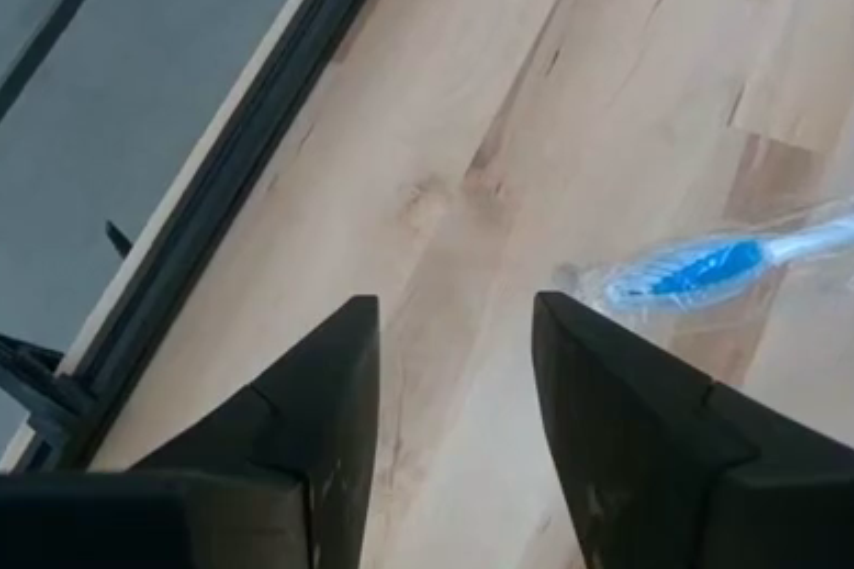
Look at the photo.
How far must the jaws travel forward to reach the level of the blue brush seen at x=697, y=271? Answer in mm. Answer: Along the tool axis, the blue brush seen at x=697, y=271 sits beyond the tool tip by 24 mm.
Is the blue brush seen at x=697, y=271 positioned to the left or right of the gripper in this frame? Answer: Aligning the TCP with the blue brush seen at x=697, y=271 requires a shift to the right.
